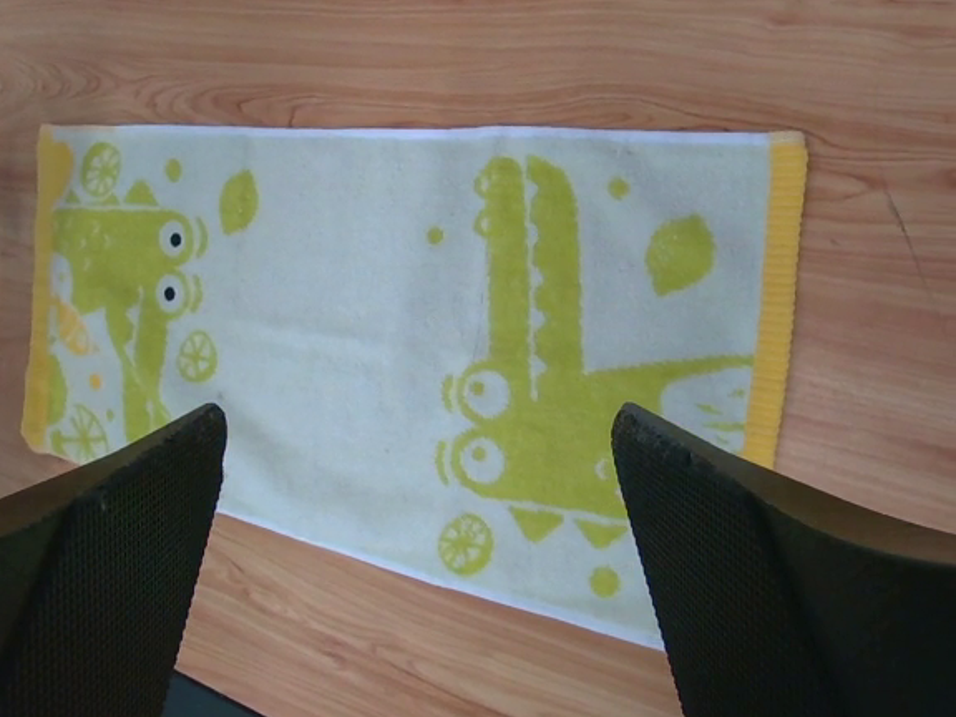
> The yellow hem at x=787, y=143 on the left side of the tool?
Nope
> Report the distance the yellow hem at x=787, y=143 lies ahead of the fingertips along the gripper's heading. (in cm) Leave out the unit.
16.3
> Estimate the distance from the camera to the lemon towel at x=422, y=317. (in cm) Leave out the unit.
34.9
